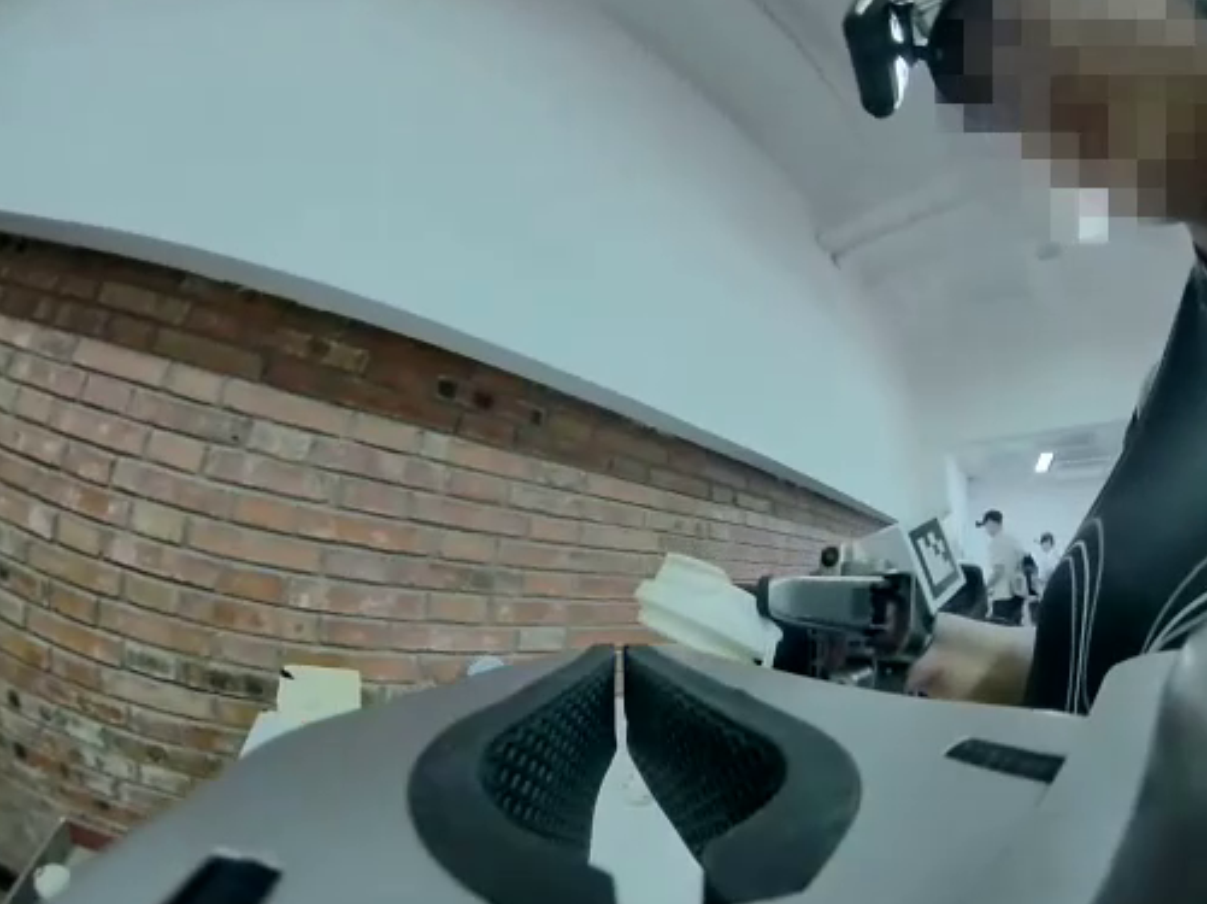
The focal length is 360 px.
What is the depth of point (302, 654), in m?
0.452
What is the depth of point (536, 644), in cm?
69.5
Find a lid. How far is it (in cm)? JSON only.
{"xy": [704, 608], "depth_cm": 17.9}
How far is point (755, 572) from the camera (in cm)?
114.4
